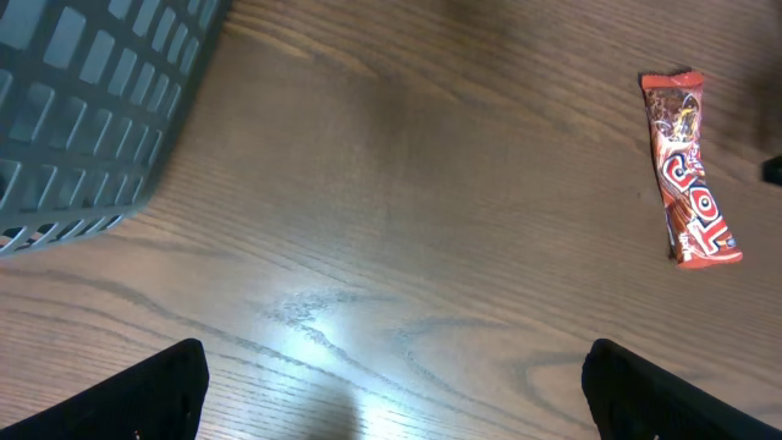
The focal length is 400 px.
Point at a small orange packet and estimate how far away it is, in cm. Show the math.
Position in the image: (704, 248)
Edge pixels: (668, 75), (710, 264)
Size in the image = sqrt((710 - 668)^2 + (264 - 75)^2) = 194 px
Physical size ≈ 17.7 cm
Distance = focal length * physical size / size in the image = 400 * 17.7 / 194 = 36.5 cm
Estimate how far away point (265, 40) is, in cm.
34.1
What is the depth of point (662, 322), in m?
0.37
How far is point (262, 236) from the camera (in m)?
0.34
